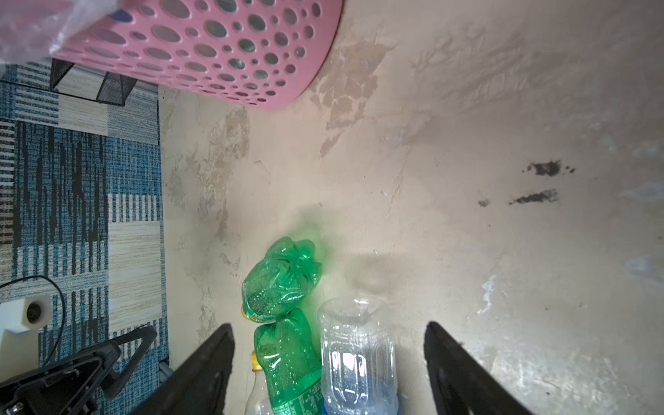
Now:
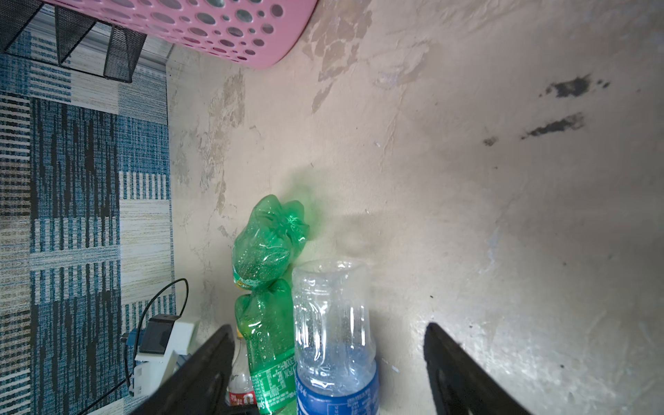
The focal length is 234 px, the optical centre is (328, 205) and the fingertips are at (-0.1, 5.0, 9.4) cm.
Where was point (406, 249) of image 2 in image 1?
[413, 289]
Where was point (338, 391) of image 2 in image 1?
out of view
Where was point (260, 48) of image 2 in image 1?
[271, 97]
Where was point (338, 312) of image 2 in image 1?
[366, 351]
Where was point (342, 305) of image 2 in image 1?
[370, 344]
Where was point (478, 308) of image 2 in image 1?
[477, 343]
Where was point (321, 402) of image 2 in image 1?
out of view
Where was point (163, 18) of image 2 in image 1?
[187, 78]
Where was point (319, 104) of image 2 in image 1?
[328, 150]
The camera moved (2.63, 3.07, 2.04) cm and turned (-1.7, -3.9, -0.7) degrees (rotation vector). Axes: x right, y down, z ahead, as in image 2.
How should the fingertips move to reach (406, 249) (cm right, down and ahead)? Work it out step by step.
Match in image 1: (413, 289)
Lens distortion: small, but non-square pixels can throw off triangulation
Depth ~ 17.6 cm
Right of the camera ~ 5.9 cm
Down from the camera ~ 3.1 cm
From the fingertips = (right, down, depth) - fingertips = (5.9, 3.1, 17.6) - (-0.1, 5.0, 9.4) = (6.0, -1.9, 8.2) cm
Is that point where the fingertips would close? no
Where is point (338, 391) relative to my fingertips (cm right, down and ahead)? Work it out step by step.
Match in image 1: out of view, so can't triangulate
Depth ~ 15.1 cm
Right of the camera ~ 0.7 cm
Down from the camera ~ 11.3 cm
From the fingertips = (right, down, depth) - fingertips = (0.7, 11.3, 15.1) - (-0.1, 5.0, 9.4) = (0.8, 6.3, 5.7) cm
Is that point where the fingertips would close? no
